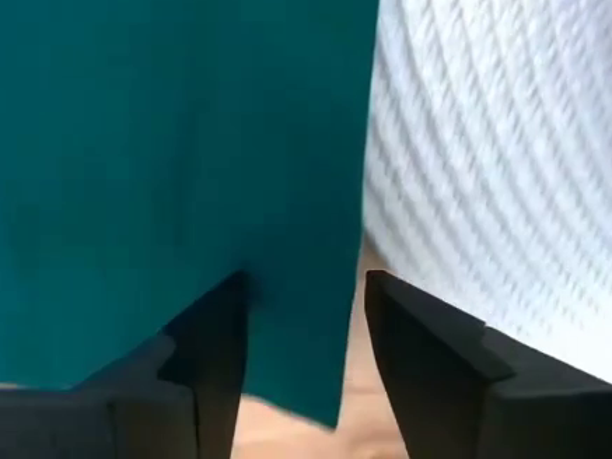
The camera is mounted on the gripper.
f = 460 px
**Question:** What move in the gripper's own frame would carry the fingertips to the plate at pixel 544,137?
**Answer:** Right by 50 mm, up by 37 mm, forward by 0 mm

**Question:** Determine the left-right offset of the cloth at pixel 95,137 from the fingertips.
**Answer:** Left by 50 mm

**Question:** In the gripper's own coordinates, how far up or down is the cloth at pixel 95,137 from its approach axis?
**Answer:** Up by 35 mm

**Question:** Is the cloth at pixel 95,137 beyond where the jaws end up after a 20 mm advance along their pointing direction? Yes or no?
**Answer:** No

